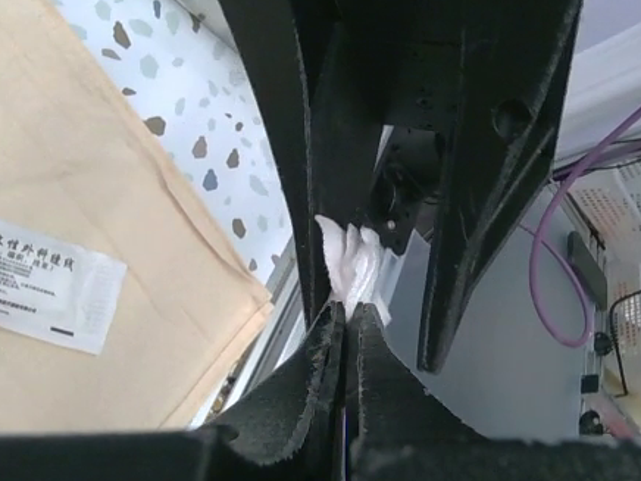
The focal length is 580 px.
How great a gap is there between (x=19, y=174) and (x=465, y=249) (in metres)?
0.295

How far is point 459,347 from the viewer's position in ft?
2.038

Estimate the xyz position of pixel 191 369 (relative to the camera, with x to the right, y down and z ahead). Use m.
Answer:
(-0.084, 0.085, 0.393)

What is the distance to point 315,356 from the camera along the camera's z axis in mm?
104

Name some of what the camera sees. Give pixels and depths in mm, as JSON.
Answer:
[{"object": "small white gauze", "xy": [349, 265], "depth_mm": 149}]

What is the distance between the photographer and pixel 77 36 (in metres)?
0.390

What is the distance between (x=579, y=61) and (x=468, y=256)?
37.1 cm

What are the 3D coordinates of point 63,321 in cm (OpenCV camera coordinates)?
(-14.5, 4.6, 34.5)

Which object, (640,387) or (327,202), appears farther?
(640,387)

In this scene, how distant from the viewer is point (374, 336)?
0.376 feet

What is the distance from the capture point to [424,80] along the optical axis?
16.5cm

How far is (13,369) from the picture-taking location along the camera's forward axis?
32.2 centimetres

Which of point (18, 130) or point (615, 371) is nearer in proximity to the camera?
point (18, 130)

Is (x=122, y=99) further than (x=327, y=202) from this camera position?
Yes

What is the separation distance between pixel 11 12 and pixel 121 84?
0.076 meters

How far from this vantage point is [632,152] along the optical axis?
77.1cm

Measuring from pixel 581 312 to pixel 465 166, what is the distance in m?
0.862

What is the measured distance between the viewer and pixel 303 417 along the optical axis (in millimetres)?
79
